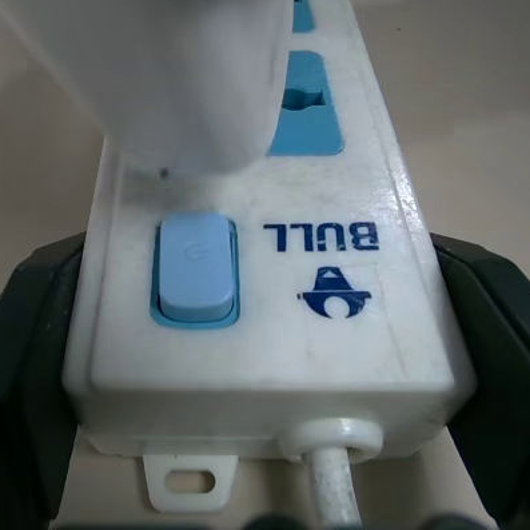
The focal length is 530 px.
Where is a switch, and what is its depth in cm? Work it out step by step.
Pixel: (195, 270)
Edge pixels: (158, 267), (234, 267)
Size in the image = 234 - 158 = 76 px
Real size ≈ 1.1 cm
Depth = focal length * real size / size in the image = 530 * 1.1 / 76 = 7.7 cm
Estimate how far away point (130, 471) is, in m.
0.091
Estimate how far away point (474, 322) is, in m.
0.072
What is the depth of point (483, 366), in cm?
7.0
